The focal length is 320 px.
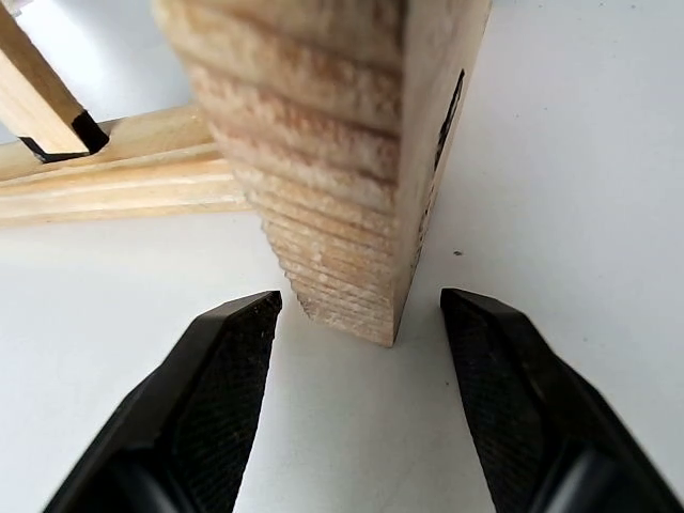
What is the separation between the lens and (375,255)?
0.064m

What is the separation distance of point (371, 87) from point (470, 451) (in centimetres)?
8.1

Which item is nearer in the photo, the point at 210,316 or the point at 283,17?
the point at 283,17

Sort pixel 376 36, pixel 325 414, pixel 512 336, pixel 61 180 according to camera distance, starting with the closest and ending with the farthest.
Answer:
pixel 376 36, pixel 512 336, pixel 325 414, pixel 61 180

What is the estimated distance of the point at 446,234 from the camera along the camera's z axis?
0.113 metres

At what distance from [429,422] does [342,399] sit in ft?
0.079

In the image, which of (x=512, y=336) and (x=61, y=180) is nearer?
(x=512, y=336)

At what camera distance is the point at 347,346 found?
99mm

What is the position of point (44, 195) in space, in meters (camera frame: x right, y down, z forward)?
(-0.134, -0.036, 0.140)

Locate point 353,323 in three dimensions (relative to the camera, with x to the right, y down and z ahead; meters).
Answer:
(0.001, 0.013, 0.092)

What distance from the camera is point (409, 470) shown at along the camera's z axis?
0.080 meters

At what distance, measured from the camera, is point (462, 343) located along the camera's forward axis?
78 mm

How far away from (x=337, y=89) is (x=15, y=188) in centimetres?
17.9

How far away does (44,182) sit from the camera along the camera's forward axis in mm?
137

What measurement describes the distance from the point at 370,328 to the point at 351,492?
0.133 feet

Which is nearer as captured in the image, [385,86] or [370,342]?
[385,86]

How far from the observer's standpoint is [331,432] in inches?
3.46

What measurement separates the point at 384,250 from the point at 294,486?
6.6 cm

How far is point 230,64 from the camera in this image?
4.3cm

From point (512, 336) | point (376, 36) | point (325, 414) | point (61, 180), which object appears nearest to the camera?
point (376, 36)

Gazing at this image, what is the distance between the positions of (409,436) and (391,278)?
4.4 centimetres

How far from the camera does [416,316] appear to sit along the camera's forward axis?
0.102 m

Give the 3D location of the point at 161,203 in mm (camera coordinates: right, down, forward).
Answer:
(-77, -30, 132)
